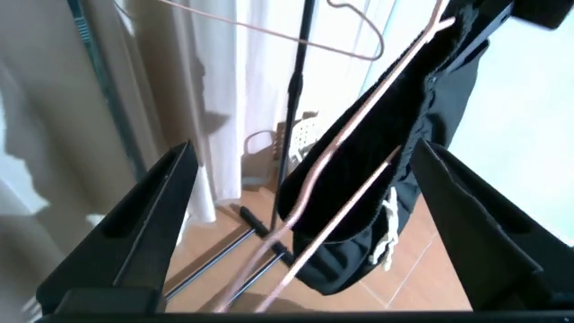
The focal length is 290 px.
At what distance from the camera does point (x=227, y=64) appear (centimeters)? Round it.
84 cm.

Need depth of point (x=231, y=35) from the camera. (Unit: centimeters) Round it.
78 cm.

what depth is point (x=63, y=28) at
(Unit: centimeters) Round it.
52 cm.

